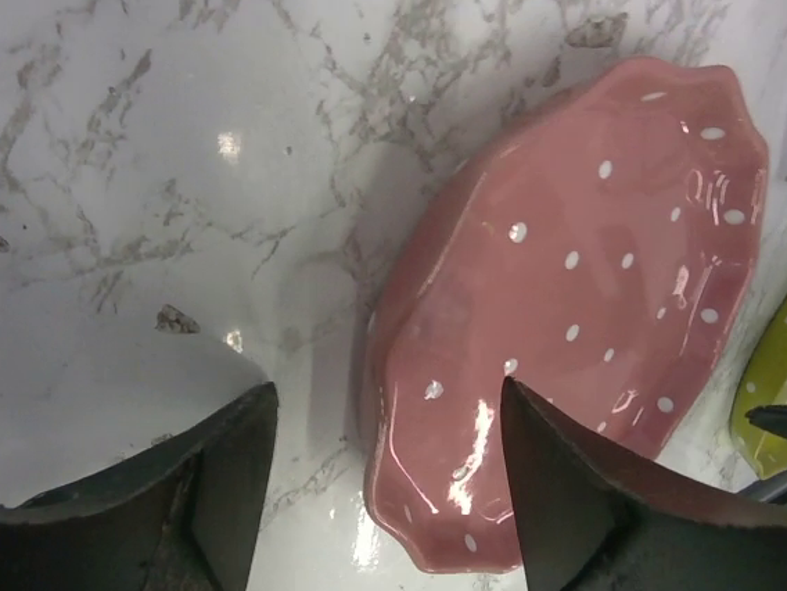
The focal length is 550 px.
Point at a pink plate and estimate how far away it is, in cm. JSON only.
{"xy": [579, 264], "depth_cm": 18.8}
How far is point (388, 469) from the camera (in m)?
0.171
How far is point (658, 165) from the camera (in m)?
0.189
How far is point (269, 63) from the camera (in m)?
0.116
